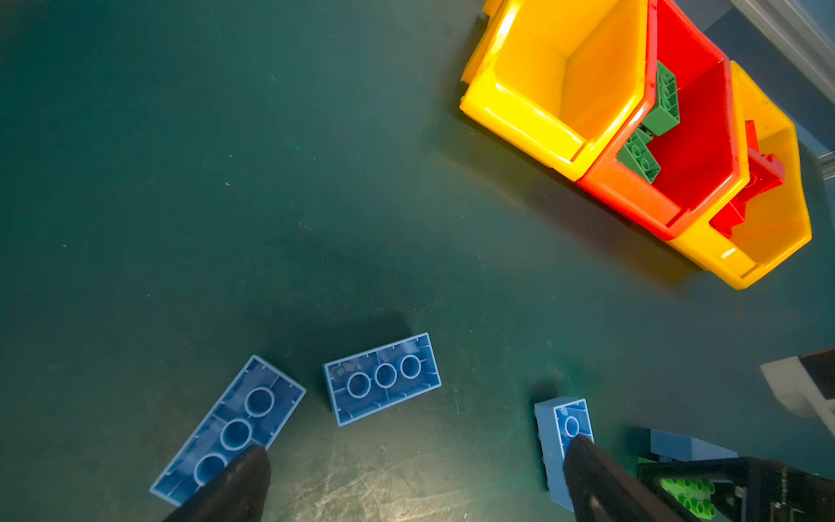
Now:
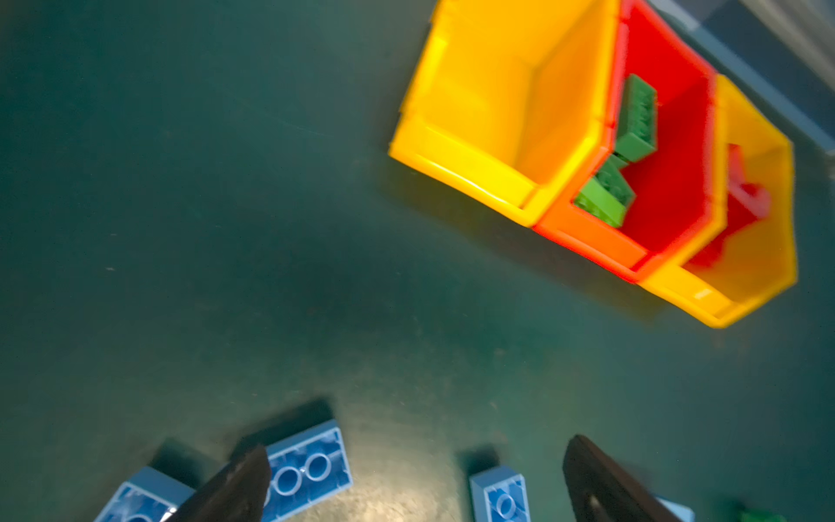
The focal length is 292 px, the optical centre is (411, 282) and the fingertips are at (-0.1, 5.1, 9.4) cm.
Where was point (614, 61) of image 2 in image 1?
[648, 36]
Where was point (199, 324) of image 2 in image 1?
[299, 240]
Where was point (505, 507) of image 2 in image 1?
[571, 427]
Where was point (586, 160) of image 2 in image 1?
[632, 116]
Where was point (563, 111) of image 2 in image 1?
[604, 81]
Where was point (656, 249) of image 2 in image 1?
[688, 207]
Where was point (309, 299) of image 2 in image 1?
[390, 230]
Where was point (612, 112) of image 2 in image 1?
[652, 75]
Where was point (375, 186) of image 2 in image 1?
[440, 141]
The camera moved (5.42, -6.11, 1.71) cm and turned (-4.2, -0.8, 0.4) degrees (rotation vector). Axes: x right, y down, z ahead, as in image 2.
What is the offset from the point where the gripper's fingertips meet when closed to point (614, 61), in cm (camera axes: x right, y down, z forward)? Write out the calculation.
Match in image 1: (648, 36)
Lens distortion: small, but non-square pixels can throw off triangulation
Depth: about 20.4 cm
Right of the camera: about 14.2 cm
Down from the camera: about -14.5 cm
Offset = (right, down, depth) - fingertips = (14.2, -14.5, 20.4) - (-0.1, 5.1, 9.4) = (14.3, -19.6, 11.0) cm
Is that point where the fingertips would close? no
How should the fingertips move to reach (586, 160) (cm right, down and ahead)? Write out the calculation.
Match in image 1: (632, 116)
Lens distortion: small
Corrected for the turn = (632, 116) rotated by (4.2, 0.8, -0.4) degrees = (648, 83)
Parallax in y = 83 - 160 = -77 px
Pixels from centre = 83 - 282 = -199 px
Depth = (focal length * move down - pixels from centre * move ahead) / parallax = (292 * (-6.11) - (-199) * 1.71) / (-77) = (-1784.12 - (-340.29)) / (-77) = -1443.83 / (-77) = 18.8 cm
Right of the camera: about 11.4 cm
Down from the camera: about -7.4 cm
Offset = (right, down, depth) - fingertips = (11.4, -7.4, 18.8) - (-0.1, 5.1, 9.4) = (11.5, -12.5, 9.4) cm
Is that point where the fingertips would close? no
